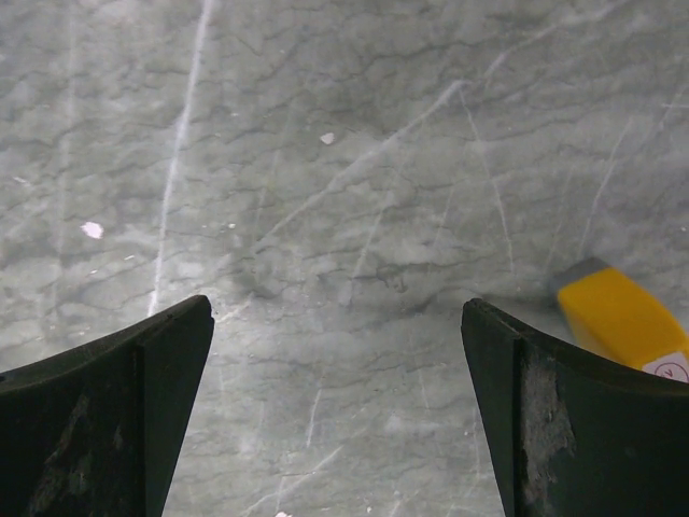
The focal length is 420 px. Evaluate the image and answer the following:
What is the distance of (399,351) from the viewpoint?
0.552 ft

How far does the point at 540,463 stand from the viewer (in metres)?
0.088

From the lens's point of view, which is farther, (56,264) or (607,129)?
(56,264)

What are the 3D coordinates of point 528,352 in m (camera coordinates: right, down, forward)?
(0.039, 0.022, 0.095)

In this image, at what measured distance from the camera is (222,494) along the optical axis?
7.96 inches

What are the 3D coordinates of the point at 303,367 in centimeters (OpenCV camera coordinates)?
(-2.0, 4.6, 17.5)

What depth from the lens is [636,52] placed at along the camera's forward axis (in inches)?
5.02

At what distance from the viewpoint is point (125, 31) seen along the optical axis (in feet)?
0.449

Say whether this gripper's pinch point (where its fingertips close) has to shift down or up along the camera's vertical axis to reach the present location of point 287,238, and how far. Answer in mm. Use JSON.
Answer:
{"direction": "up", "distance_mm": 23}

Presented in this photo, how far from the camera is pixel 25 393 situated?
6.7 cm

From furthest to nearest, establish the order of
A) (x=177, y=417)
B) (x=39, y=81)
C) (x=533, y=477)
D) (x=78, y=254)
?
1. (x=78, y=254)
2. (x=39, y=81)
3. (x=177, y=417)
4. (x=533, y=477)

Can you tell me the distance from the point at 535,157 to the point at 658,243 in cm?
5.4

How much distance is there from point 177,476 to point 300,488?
0.060 m

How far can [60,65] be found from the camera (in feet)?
0.466

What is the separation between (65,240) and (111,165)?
0.038 metres

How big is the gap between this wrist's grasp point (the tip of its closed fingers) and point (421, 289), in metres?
0.031

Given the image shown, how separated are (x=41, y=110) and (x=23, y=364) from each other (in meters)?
0.112

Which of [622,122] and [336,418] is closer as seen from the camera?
[622,122]

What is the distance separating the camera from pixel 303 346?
171 millimetres

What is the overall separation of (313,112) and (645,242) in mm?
123

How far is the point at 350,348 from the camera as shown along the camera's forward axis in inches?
6.68

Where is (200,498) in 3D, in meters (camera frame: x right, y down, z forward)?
(-0.074, 0.118, 0.204)

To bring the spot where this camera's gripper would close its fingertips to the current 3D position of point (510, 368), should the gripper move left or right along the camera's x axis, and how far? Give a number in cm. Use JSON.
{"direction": "right", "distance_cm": 4.2}

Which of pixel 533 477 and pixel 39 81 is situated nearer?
pixel 533 477

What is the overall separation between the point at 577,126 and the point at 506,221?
37mm

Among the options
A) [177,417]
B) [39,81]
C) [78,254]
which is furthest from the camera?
[78,254]

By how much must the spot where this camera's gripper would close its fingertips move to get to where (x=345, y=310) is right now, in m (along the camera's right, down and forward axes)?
(0.000, 0.005, 0.015)
